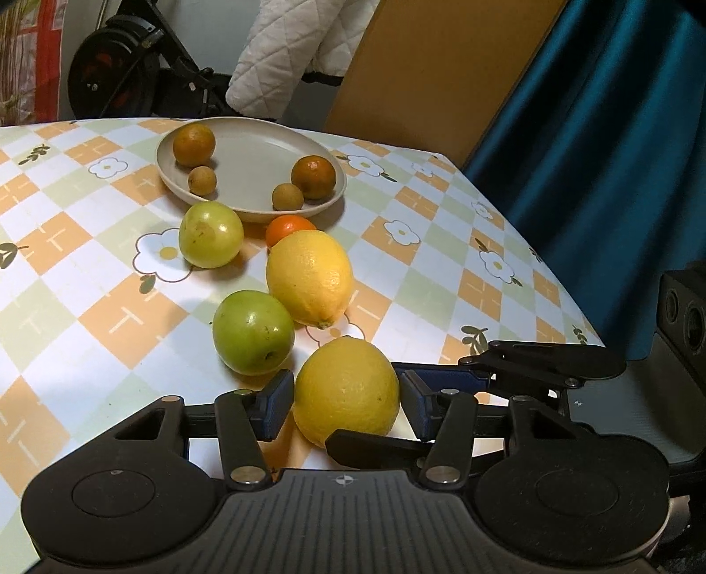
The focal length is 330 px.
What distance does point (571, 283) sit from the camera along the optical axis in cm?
53.9

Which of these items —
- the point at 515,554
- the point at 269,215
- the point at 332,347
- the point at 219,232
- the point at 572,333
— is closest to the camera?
the point at 515,554

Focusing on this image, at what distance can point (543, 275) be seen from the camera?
1.444 feet

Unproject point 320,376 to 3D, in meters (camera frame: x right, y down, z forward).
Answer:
(-0.015, 0.042, 0.152)

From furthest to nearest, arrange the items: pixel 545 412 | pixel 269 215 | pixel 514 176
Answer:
pixel 514 176, pixel 269 215, pixel 545 412

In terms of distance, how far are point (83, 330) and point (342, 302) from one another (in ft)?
0.553

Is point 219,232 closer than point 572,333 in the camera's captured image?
Yes

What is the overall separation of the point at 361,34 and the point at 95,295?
31.37 inches

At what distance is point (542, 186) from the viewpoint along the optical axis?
0.545 metres

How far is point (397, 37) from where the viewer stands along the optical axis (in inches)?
19.41

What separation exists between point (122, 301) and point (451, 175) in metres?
0.543

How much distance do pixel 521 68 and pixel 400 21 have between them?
25.4cm

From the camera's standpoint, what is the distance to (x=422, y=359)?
246mm

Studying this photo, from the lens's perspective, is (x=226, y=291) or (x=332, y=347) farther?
(x=226, y=291)

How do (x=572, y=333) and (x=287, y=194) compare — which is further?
(x=572, y=333)

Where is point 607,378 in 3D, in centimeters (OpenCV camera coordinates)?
(12.9, 4.4, 12.6)

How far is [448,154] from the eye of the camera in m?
0.662

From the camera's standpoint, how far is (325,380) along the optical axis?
0.490 ft

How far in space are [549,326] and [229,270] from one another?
359 mm

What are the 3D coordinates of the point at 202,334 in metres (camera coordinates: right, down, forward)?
(-0.094, 0.029, 0.191)

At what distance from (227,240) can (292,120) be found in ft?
3.862

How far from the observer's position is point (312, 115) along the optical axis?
116.6 centimetres

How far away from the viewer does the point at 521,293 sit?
1.230ft
